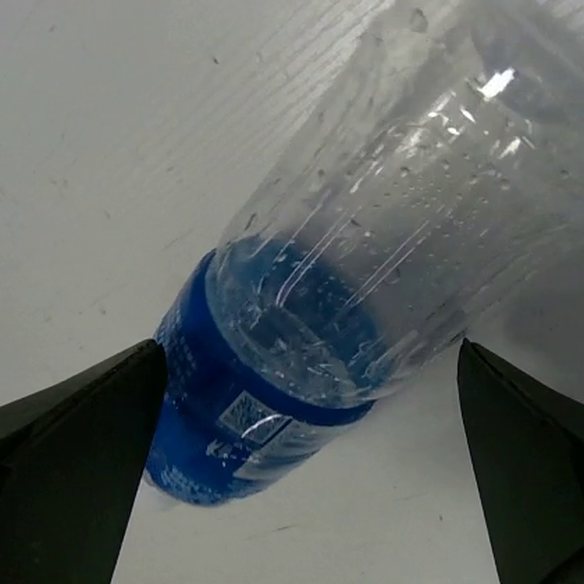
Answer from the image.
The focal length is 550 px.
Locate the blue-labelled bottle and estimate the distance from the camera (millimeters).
(348, 288), 155 mm
